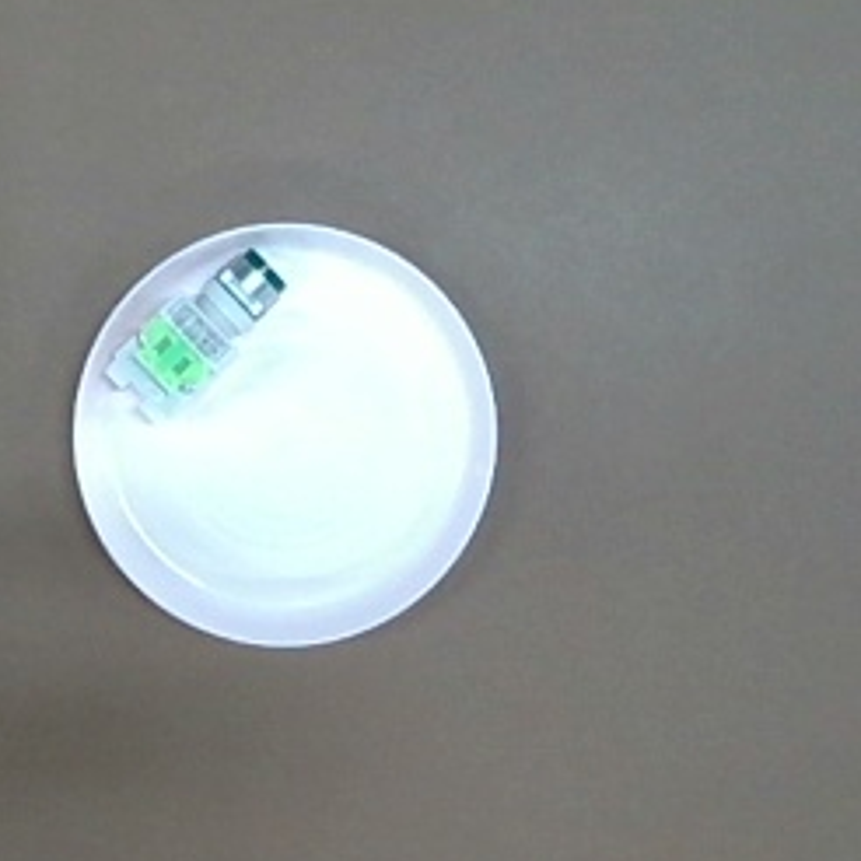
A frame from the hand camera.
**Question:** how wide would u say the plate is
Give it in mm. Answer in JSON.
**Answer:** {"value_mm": 184}

